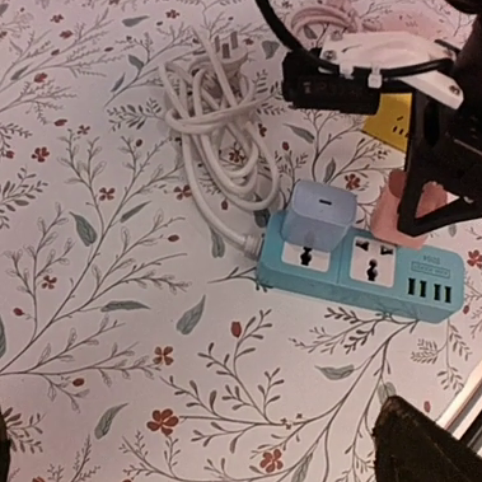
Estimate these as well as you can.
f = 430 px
> Which direction, left or right, aligns the end effector with the pink plug block at (387, 209)?
Right.
> Question for the scene: gripper goes 25 cm ahead in its facing direction — is the teal power strip at (373, 275) still beyond it? Yes or no?
No.
